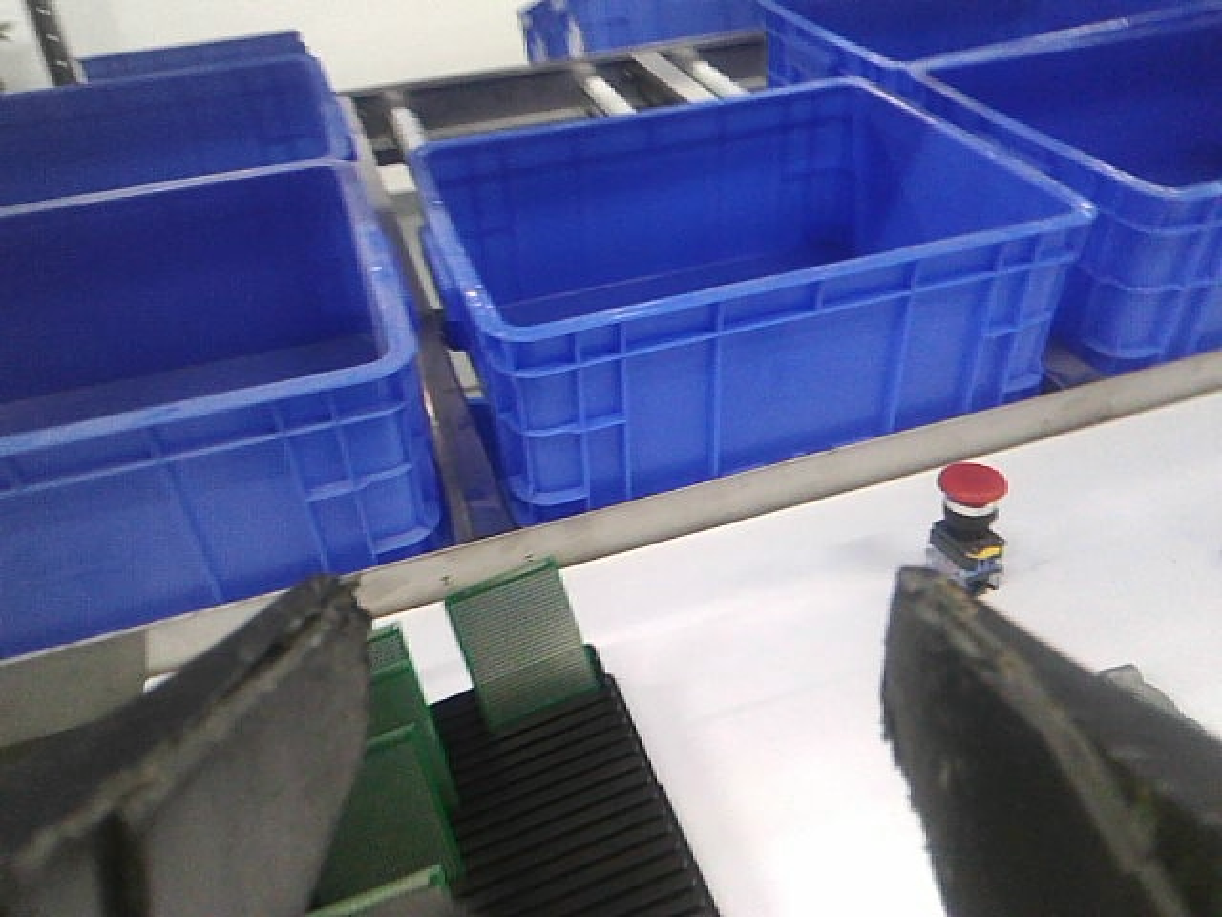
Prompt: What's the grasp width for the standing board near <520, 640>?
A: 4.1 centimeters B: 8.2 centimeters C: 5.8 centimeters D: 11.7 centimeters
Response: C: 5.8 centimeters

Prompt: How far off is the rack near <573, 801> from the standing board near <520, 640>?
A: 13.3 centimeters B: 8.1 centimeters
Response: B: 8.1 centimeters

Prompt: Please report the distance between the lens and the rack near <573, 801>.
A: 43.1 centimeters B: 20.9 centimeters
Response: A: 43.1 centimeters

